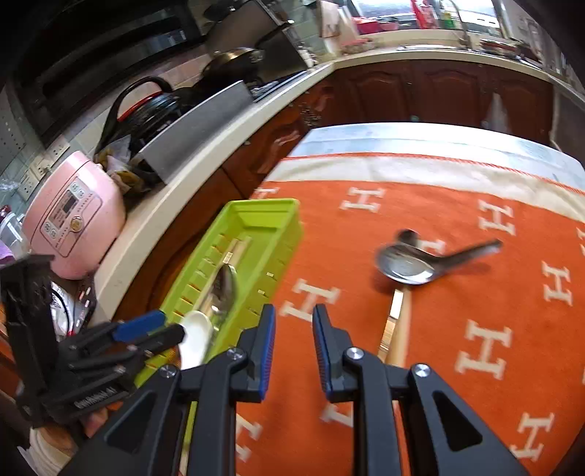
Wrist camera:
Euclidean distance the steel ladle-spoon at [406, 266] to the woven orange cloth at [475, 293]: 7.5 cm
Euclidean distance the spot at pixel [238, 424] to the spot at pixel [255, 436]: 2.1 cm
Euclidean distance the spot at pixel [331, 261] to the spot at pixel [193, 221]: 29.2 cm
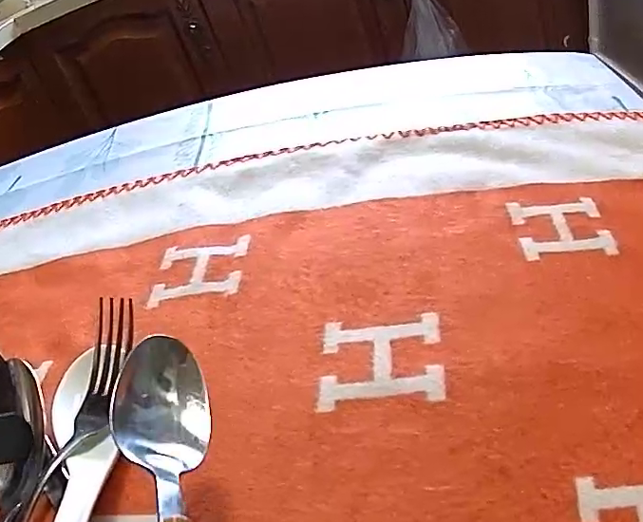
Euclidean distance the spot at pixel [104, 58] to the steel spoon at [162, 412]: 107.7 cm
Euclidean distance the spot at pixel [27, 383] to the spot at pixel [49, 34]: 102.6 cm
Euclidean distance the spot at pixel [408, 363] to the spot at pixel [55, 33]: 108.2 cm
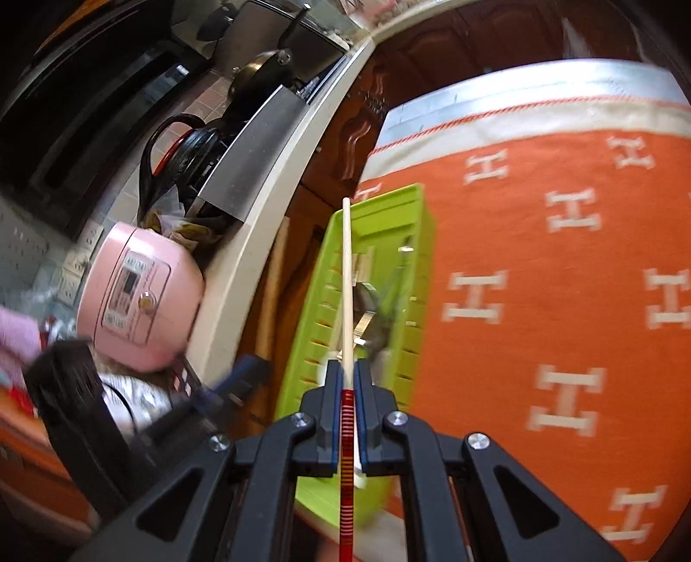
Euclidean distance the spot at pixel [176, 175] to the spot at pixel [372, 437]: 57.6 cm
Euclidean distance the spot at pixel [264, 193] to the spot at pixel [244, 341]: 22.8 cm
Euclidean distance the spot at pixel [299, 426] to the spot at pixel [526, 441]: 15.3 cm
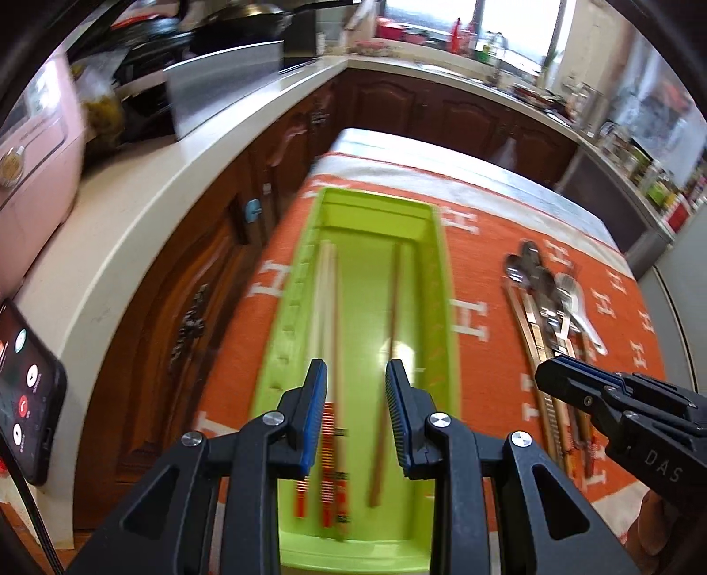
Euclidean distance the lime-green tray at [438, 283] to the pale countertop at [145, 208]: 23.7 cm
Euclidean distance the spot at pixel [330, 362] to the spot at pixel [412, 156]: 38.9 cm
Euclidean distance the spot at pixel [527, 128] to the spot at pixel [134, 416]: 143.9 cm
